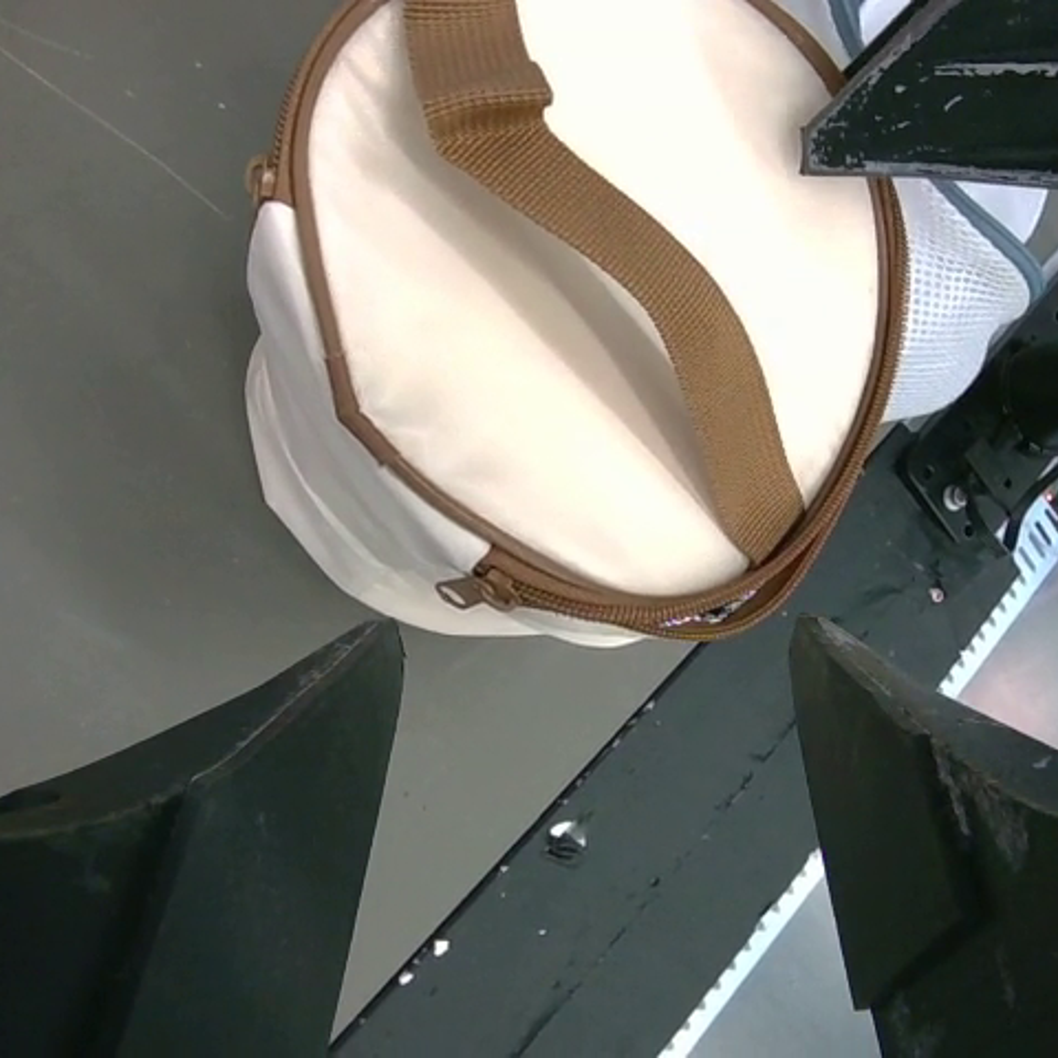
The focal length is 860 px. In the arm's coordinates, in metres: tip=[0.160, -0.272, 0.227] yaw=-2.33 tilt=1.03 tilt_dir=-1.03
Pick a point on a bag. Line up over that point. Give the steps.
Bag: at (583, 351)
Going straight down, the gripper lands at: (382, 628)
Error right in the image ≈ 0.015 m
Error up in the image ≈ 0.065 m
Image right, in the arm's axes = (cos(yaw), sin(yaw)) = (cos(-2.33), sin(-2.33)) = (-0.688, -0.725)
Image up, in the arm's axes = (-sin(yaw), cos(yaw)) = (0.725, -0.688)
Move = error right · image right + error up · image up = 0.015 · (-0.688, -0.725) + 0.065 · (0.725, -0.688) = (0.037, -0.056) m
Target = tip + move = (0.160, -0.272) + (0.037, -0.056) = (0.197, -0.328) m
Distance to move = √(0.037² + (-0.056)²) = 0.067 m
Already lined up (within 0.02 m)? 0.067 ≥ 0.02, so no
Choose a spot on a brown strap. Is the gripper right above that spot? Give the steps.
Brown strap: at (483, 93)
Going straight down, the gripper lands at: (382, 628)
Error right in the image ≈ -0.014 m (as if seen from straight overhead; perspective puts the point's pixel right of the landing spot)
Error up in the image ≈ 0.109 m
Image right, in the arm's axes = (cos(yaw), sin(yaw)) = (cos(-2.33), sin(-2.33)) = (-0.688, -0.725)
Image up, in the arm's axes = (-sin(yaw), cos(yaw)) = (0.725, -0.688)
Move = error right · image right + error up · image up = -0.014 · (-0.688, -0.725) + 0.109 · (0.725, -0.688) = (0.089, -0.065) m
Target = tip + move = (0.160, -0.272) + (0.089, -0.065) = (0.249, -0.337) m
Distance to move = √(0.089² + (-0.065)²) = 0.110 m
Lined up (within 0.02 m)? 0.110 ≥ 0.02, so no
